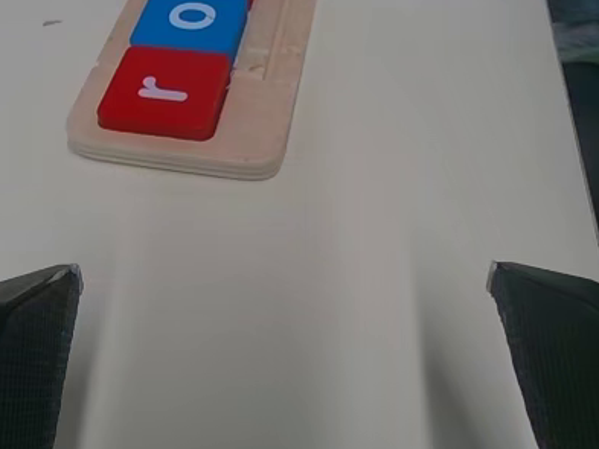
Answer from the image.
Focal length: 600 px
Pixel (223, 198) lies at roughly 16.8 cm from the camera.
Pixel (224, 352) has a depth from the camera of 14.1 cm.
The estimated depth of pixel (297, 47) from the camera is 20.2 cm.
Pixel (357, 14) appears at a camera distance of 22.1 cm.
